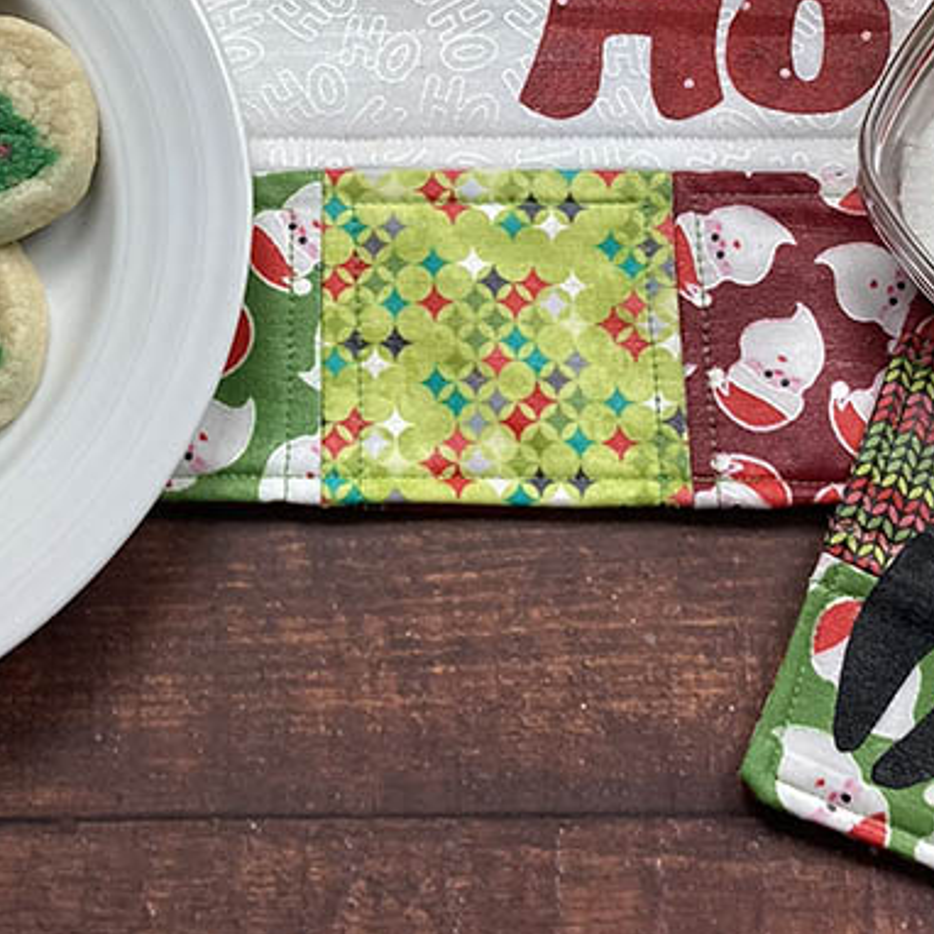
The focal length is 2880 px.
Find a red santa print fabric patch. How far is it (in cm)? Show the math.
Position in the image: (778, 331)
Edge pixels: (778, 507), (781, 172)
Apparent size = √((781 - 778)² + (507 - 172)²) = 335 px
Actual size ≈ 7.1 cm
Distance from the camera = focal length × actual size / apparent size = 2880 × 7.1 / 335 = 61.0 cm
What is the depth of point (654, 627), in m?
0.60
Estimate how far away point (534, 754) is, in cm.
58.9
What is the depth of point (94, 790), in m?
0.58
